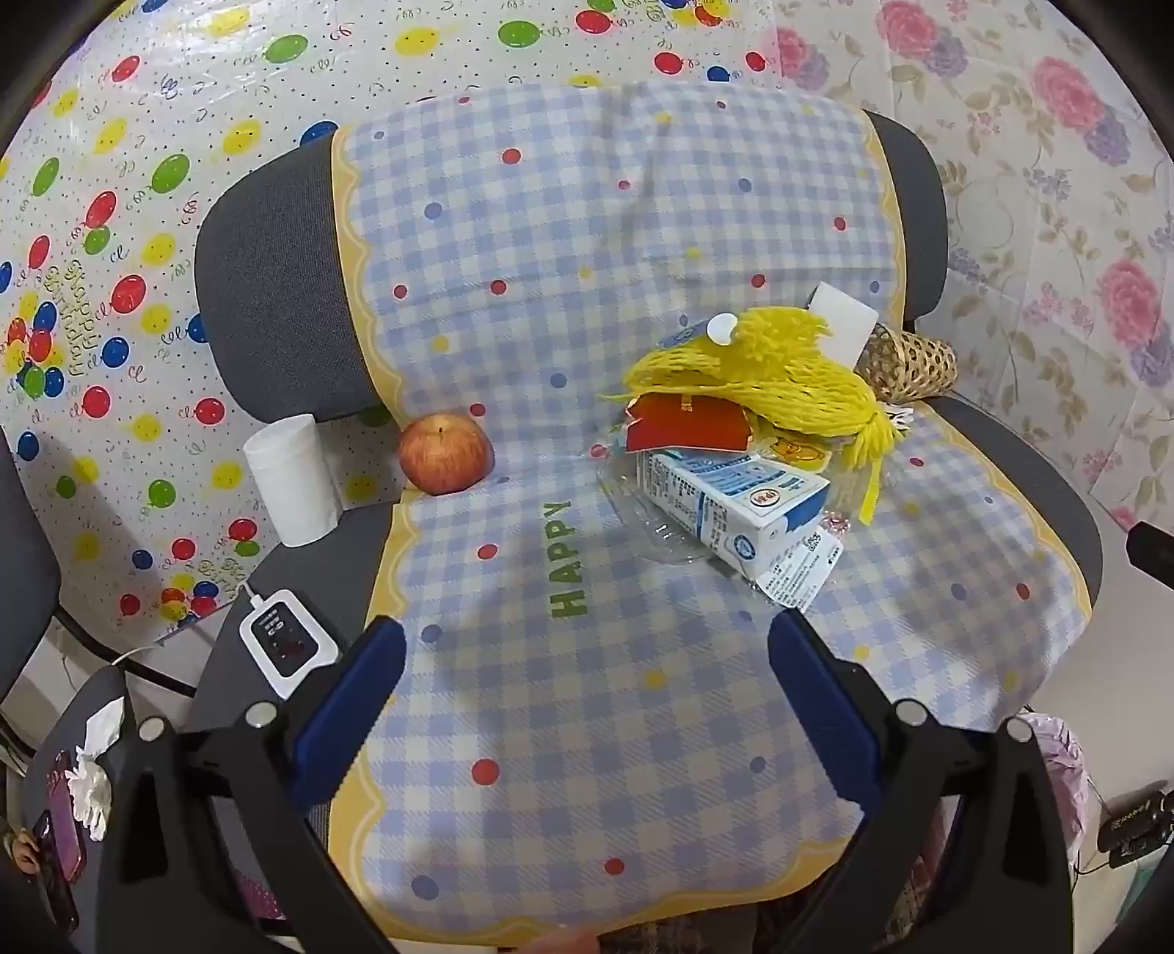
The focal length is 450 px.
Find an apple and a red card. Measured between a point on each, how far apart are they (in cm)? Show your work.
Apple: at (446, 456), depth: about 37.1 cm
Red card: at (687, 426), depth: about 27.3 cm
Difference across the image: about 18.1 cm
Depth difference = 37.1 - 27.3 = 9.8 cm
Distance = sqrt(difference across the image^2 + depth difference^2) = sqrt(18.1^2 + 9.8^2) = 20.6 cm
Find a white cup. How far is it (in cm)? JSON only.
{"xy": [290, 489], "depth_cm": 33.7}
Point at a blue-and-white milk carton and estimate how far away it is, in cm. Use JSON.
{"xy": [734, 507], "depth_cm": 22.0}
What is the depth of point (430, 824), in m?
0.18
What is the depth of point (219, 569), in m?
0.52
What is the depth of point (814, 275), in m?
0.38
